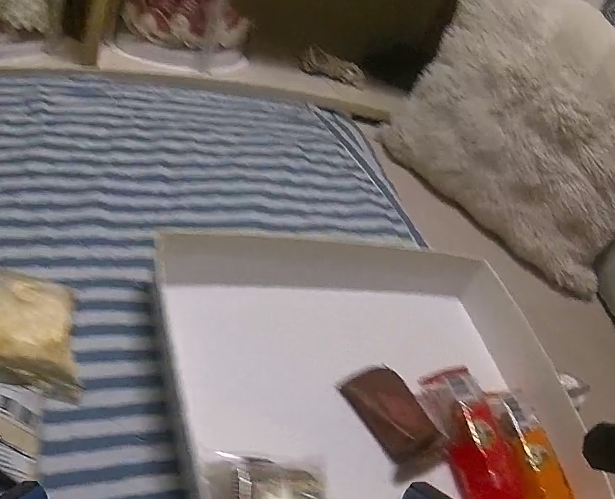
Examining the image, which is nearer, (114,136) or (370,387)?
(370,387)

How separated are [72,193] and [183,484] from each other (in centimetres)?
26.5

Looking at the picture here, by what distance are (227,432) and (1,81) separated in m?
0.462

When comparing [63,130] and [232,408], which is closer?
[232,408]

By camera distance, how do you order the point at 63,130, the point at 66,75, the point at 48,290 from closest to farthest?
the point at 48,290
the point at 63,130
the point at 66,75

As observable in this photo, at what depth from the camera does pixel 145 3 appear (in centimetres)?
63.1

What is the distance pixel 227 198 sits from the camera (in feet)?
1.609

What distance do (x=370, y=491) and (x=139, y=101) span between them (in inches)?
18.37

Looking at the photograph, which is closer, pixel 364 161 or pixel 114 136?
pixel 114 136

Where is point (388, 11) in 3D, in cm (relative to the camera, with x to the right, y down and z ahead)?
(16.6, -46.0, 94.6)

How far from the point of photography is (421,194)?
2.272 ft

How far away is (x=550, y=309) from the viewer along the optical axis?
2.069 feet

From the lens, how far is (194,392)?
33.1 cm

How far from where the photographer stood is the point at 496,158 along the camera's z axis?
64.6 cm

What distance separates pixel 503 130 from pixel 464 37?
141 mm

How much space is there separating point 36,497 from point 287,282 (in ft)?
1.076

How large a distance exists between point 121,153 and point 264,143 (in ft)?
0.535

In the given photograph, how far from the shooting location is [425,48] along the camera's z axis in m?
1.011

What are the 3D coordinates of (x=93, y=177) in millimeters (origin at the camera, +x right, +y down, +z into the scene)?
(-185, -69, 444)

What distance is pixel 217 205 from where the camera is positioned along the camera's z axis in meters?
0.479

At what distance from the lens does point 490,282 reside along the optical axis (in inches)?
19.58

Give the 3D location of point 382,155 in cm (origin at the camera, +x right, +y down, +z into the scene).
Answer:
(10.5, -13.2, 72.7)

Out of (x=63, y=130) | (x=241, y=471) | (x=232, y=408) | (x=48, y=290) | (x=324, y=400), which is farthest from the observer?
(x=63, y=130)
